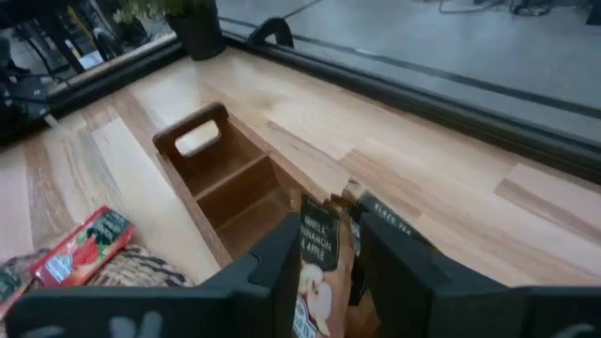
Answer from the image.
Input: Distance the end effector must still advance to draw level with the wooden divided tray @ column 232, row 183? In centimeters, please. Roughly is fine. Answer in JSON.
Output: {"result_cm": 11}
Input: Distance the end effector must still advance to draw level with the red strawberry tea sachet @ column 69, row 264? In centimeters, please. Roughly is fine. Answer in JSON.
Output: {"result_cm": 11}
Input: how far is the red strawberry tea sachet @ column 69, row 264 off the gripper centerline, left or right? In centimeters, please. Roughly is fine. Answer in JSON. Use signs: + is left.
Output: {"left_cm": 20}
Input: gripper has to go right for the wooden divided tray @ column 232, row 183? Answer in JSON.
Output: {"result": false}
